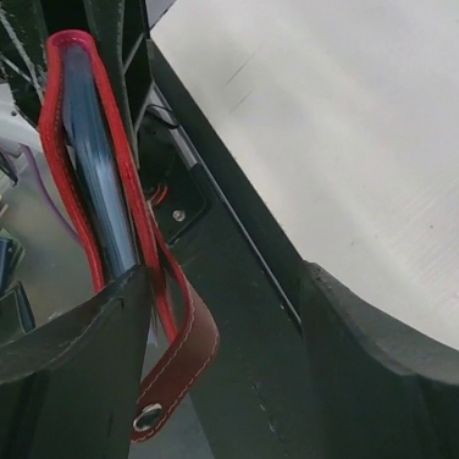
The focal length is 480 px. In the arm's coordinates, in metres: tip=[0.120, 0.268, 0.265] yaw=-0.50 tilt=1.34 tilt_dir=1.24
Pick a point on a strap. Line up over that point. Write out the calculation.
Strap: pixel (150, 413)
Spot straight below the gripper: (437, 355)
Error right in the image: about -0.014 m
Error up in the image: about -0.041 m
Image right, in the arm's axes = (cos(yaw), sin(yaw)) = (cos(-0.50), sin(-0.50)) = (0.878, -0.479)
Image up, in the arm's axes = (-sin(yaw), cos(yaw)) = (0.479, 0.878)
Move = error right * image right + error up * image up = -0.014 * (0.878, -0.479) + (-0.041) * (0.479, 0.878) = (-0.032, -0.029) m
Target = tip + move = (0.120, 0.268) + (-0.032, -0.029) = (0.088, 0.239) m
Distance to move = sqrt((-0.032)^2 + (-0.029)^2) = 0.043 m
Already lined up (within 0.02 m)? 0.043 >= 0.02, so no
